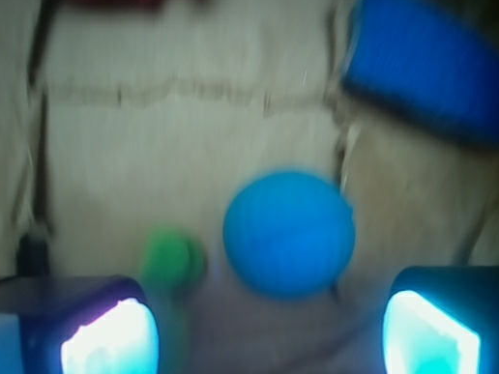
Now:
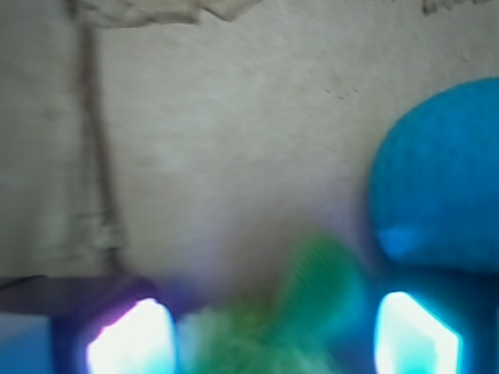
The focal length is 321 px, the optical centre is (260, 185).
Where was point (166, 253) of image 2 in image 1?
[88, 253]
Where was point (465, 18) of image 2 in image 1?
[288, 120]
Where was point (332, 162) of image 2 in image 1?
[201, 201]
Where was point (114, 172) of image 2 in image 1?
[55, 197]
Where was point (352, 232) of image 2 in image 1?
[211, 244]
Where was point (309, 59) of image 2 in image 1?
[192, 136]
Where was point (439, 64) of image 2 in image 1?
[270, 147]
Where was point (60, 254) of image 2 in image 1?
[12, 251]
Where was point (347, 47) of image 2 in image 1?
[216, 132]
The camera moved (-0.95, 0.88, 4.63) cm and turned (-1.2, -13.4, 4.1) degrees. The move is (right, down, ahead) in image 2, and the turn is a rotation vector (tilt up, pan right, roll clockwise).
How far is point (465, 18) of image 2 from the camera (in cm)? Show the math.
Same point in image 1: (288, 120)
Lens distortion: too large to triangulate
Estimated depth ≈ 6.7 cm
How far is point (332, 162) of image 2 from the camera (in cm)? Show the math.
Same point in image 1: (201, 201)
Lens distortion: small
Without the rotation = (201, 201) rotated by (1.2, 13.4, -4.1) degrees = (278, 195)
Shift in x = 278 − 332 = -54 px
Pixels from centre = 278 − 260 = 18 px
Depth = (focal length × move right − pixels from centre × move ahead) / shift = (321 × (-0.95) − 18 × 4.63) / (-54) = (-304.95 − 83.34) / (-54) = -388.29 / (-54) = 7.2 cm
